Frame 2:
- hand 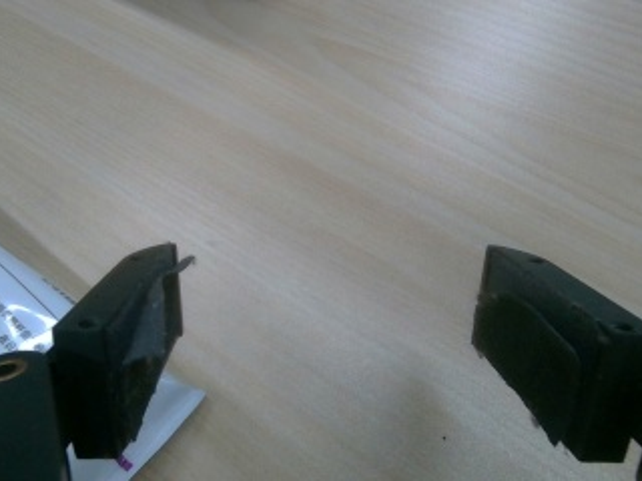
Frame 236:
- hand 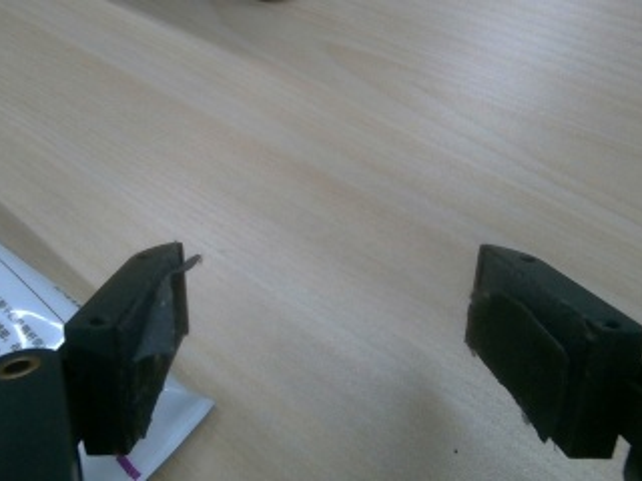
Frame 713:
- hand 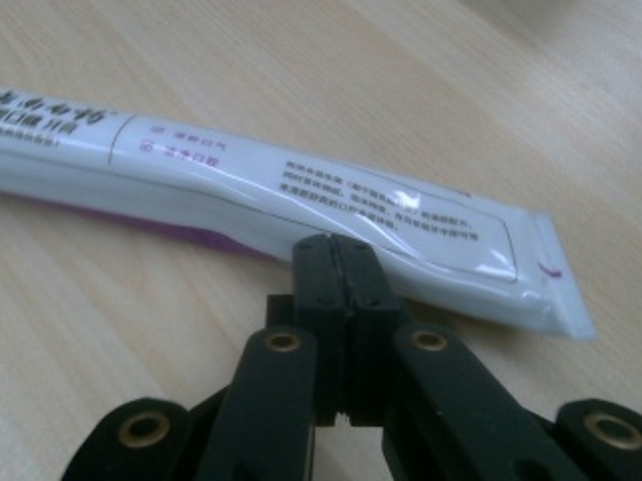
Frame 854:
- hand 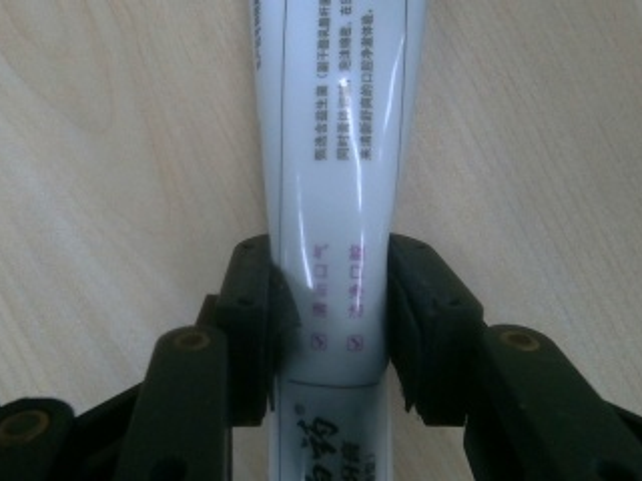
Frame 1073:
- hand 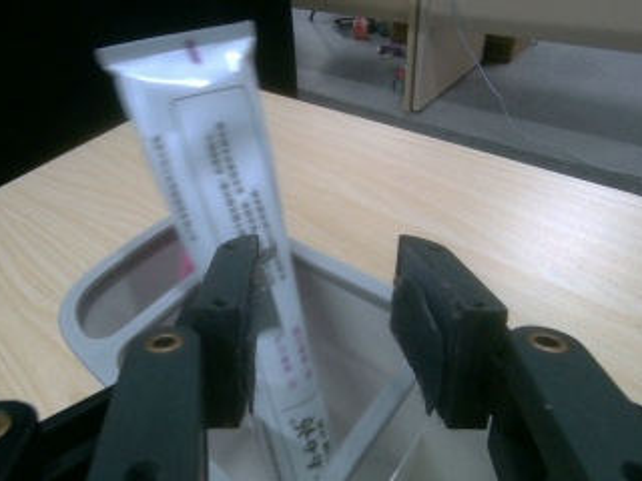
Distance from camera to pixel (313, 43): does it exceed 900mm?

yes

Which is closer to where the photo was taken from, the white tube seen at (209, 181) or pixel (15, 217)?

the white tube seen at (209, 181)

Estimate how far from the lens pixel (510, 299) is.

278mm

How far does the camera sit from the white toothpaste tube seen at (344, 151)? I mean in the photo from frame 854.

80mm

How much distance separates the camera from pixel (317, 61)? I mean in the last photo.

2103mm

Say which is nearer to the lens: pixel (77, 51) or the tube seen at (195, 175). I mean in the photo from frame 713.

the tube seen at (195, 175)

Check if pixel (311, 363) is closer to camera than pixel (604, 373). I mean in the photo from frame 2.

no

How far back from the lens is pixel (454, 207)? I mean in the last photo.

344mm

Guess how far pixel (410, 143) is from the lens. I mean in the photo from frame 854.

115mm

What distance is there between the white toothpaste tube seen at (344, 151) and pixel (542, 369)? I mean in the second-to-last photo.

46mm

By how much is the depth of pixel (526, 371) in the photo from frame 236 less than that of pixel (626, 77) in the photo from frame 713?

94mm

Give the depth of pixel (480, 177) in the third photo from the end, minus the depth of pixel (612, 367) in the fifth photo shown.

-92mm

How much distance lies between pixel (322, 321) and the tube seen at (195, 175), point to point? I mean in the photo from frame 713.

56mm

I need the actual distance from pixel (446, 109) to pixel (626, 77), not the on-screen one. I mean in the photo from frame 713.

75mm

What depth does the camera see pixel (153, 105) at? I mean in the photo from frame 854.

111mm

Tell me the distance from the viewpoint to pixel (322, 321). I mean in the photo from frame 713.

74mm

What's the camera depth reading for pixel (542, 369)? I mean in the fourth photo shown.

63mm

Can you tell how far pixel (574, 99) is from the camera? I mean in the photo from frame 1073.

1695mm

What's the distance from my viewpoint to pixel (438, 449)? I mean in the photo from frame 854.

122mm

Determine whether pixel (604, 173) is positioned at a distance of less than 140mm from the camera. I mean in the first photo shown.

no

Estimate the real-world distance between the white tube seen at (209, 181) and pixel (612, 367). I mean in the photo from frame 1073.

242mm

